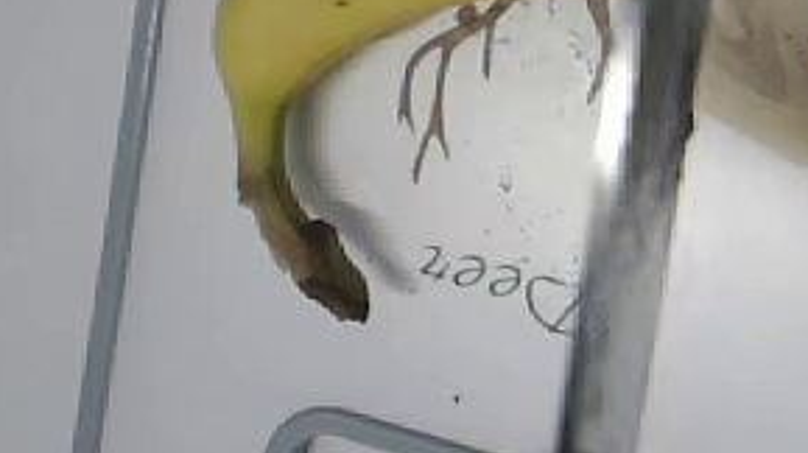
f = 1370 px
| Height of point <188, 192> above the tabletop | 0.0 centimetres |
